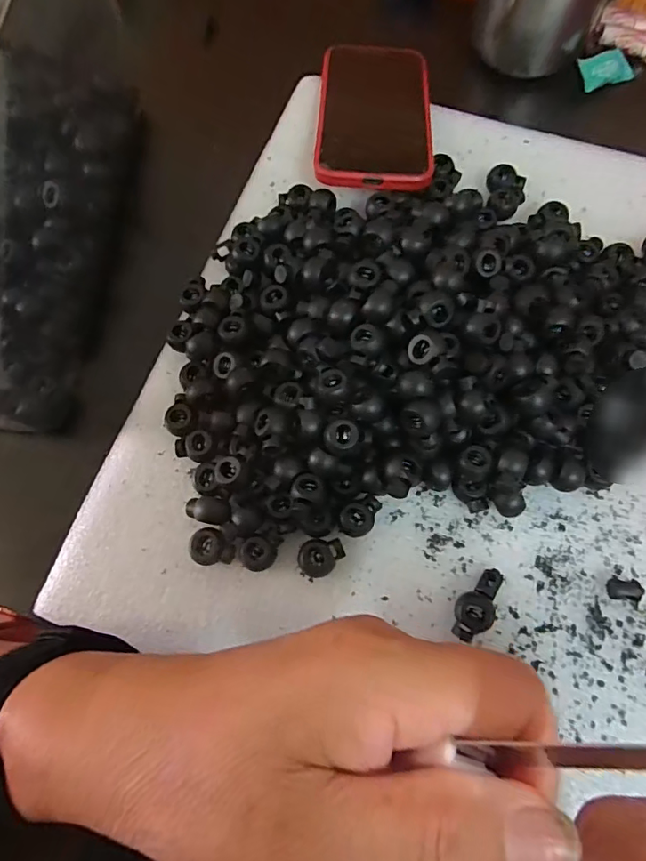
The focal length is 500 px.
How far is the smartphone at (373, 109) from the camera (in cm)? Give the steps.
Edges: (373, 47), (373, 190)
Actual span parallel to the image plane ~ 9.1 cm
Span in the image = 190 - 47 = 143 px
Distance = focal length * actual span / span in the image = 500 * 9.1 / 143 = 31.8 cm
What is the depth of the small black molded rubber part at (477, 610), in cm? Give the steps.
Edges: (485, 570), (471, 642)
Actual span parallel to the image plane ~ 3.4 cm
Span in the image = sqrt((485 - 471)**2 + (642 - 570)**2) = 73 px
Distance = focal length * actual span / span in the image = 500 * 3.4 / 73 = 23.3 cm
